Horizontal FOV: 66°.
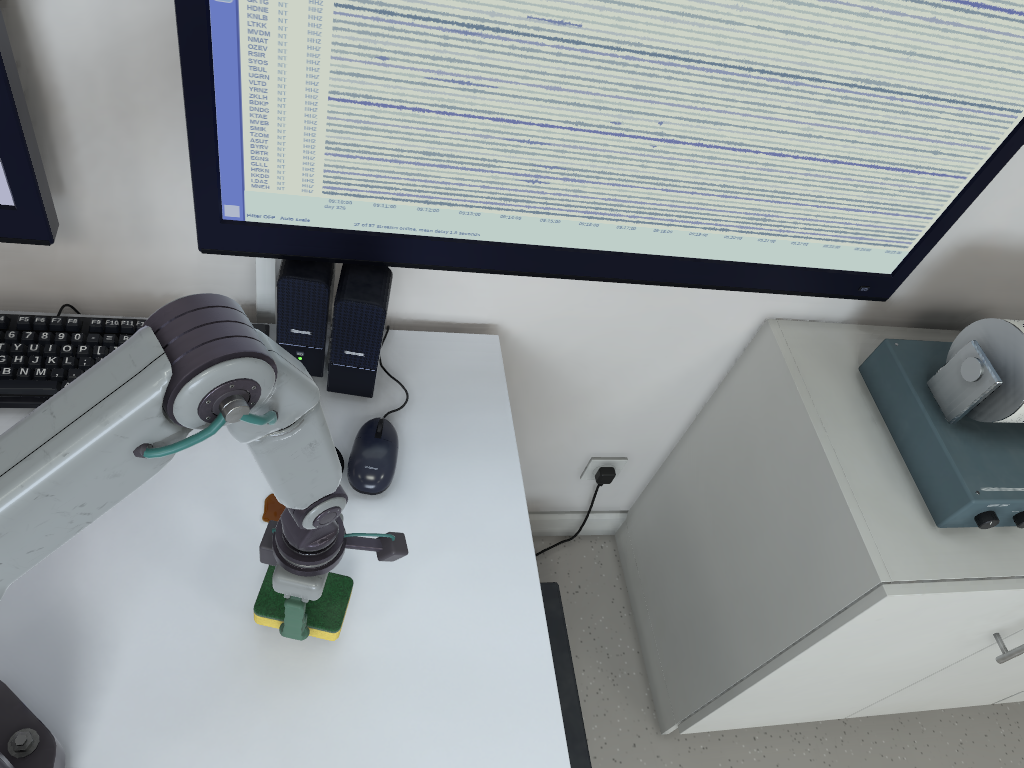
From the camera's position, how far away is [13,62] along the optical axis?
0.764m

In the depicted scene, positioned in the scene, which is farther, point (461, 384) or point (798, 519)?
point (798, 519)

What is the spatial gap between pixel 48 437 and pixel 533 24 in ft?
1.913

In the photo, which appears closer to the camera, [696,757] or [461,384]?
[461,384]

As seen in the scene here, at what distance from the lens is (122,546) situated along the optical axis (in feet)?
3.023

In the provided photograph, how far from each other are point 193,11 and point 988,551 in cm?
123.2

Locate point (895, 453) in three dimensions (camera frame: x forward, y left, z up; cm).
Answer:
(124.0, -60.1, -10.9)

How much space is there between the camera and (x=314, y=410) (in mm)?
563

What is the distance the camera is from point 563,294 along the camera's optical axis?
1.250 m

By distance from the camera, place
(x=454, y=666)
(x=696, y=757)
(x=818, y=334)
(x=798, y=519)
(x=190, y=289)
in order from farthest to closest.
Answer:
(x=696, y=757) > (x=818, y=334) > (x=798, y=519) > (x=190, y=289) > (x=454, y=666)

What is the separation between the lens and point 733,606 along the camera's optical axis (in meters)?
1.439

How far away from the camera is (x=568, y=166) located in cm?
92.8

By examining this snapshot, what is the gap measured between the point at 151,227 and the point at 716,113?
0.723m

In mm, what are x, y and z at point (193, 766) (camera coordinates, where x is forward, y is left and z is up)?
(804, 324, -389)

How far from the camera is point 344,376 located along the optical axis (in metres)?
1.088

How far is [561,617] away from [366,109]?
3.483ft

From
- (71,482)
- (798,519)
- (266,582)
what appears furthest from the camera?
(798,519)

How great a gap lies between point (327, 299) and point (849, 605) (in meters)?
0.853

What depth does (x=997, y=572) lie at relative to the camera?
44.96 inches

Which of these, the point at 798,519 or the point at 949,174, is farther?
the point at 798,519

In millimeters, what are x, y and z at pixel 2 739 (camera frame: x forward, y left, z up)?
(741, 477, -333)

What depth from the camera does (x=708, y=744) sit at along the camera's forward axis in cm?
170.7

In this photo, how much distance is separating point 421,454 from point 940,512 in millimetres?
757
